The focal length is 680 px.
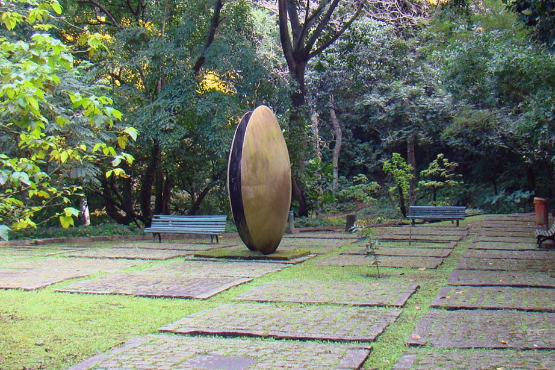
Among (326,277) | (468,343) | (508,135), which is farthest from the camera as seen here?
(508,135)

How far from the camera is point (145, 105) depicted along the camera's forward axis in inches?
651

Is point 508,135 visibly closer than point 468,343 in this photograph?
No

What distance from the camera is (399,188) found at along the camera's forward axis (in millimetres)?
22125

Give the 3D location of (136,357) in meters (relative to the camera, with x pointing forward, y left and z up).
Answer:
(5.60, 1.15, -1.40)

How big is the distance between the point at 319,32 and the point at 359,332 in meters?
13.8

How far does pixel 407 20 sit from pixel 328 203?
7.21 m

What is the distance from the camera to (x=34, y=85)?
3.76 meters

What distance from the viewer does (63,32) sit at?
58.1 feet

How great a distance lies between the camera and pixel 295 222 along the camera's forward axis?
19.3m

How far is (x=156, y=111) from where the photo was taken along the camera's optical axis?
51.5 ft

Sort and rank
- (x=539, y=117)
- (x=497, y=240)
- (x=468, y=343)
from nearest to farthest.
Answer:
(x=468, y=343)
(x=539, y=117)
(x=497, y=240)

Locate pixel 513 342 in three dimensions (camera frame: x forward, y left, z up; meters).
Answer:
(5.93, -2.08, -1.38)

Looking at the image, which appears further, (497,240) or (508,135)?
(508,135)

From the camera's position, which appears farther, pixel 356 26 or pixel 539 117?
pixel 356 26

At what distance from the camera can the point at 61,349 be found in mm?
5942

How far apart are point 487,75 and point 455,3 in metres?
2.09

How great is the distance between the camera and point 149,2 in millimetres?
17262

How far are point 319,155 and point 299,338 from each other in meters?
20.9

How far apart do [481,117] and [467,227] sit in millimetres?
5044

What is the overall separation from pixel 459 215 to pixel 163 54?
889 centimetres

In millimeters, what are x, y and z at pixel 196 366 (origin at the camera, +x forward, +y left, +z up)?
(5288, 624, -1404)

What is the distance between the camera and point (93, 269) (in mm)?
11239
